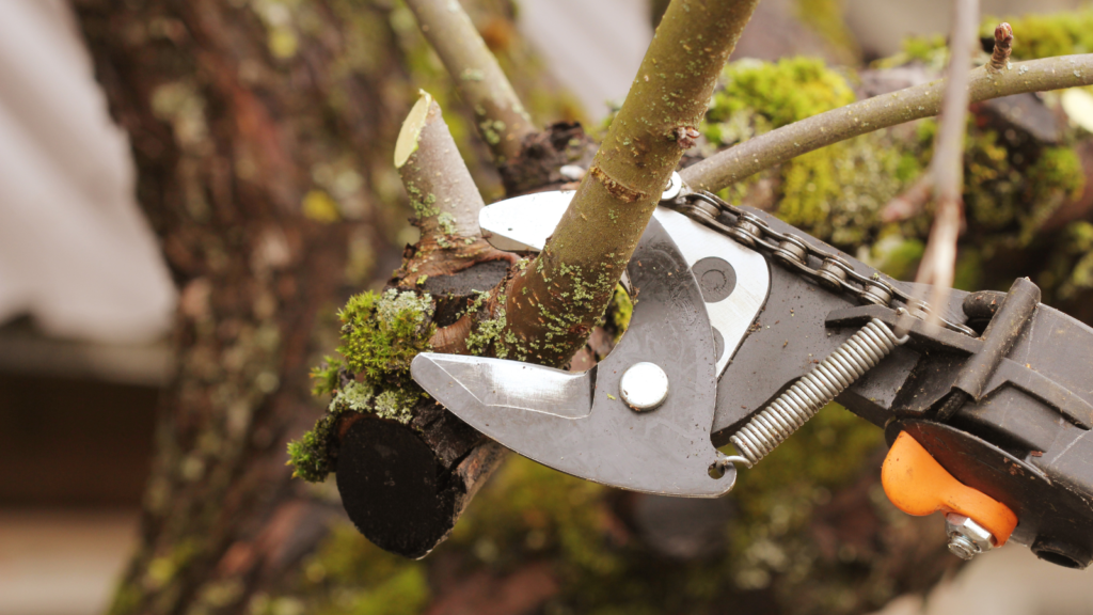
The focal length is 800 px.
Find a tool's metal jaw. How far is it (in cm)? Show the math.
Pixel: (635, 378)
Edges: (497, 440), (766, 282)
Span in the image = √((766 - 497)² + (440 - 282)²) = 312 px
True span ≈ 8.3 cm
Distance = focal length × true span / span in the image = 800 × 8.3 / 312 = 21.3 cm
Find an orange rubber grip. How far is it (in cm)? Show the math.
Pixel: (939, 489)
Edges: (884, 459), (1012, 530)
Span in the image = √((1012 - 884)² + (530 - 459)²) = 146 px
True span ≈ 4.0 cm
Distance = focal length × true span / span in the image = 800 × 4.0 / 146 = 21.9 cm
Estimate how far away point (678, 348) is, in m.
0.221
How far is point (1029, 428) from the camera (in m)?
0.204
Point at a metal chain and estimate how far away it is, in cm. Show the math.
Pixel: (801, 254)
Edges: (663, 202), (975, 335)
Span in the image = √((975 - 663)² + (335 - 202)²) = 339 px
True span ≈ 9.8 cm
Distance = focal length × true span / span in the image = 800 × 9.8 / 339 = 23.1 cm
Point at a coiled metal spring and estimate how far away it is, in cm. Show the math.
Pixel: (814, 391)
Edges: (723, 461), (891, 330)
Span in the image = √((891 - 723)² + (461 - 330)²) = 213 px
True span ≈ 5.7 cm
Distance = focal length × true span / span in the image = 800 × 5.7 / 213 = 21.4 cm
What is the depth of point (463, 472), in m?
0.230
